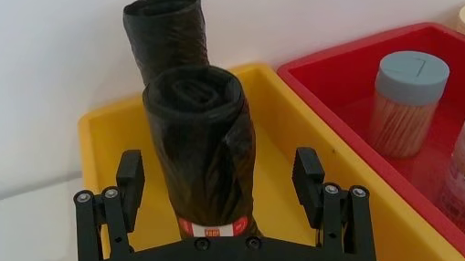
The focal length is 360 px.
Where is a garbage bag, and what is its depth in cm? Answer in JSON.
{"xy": [198, 136], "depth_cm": 14.1}
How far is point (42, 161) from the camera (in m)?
0.36
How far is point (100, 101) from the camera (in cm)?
34.6
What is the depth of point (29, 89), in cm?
31.4
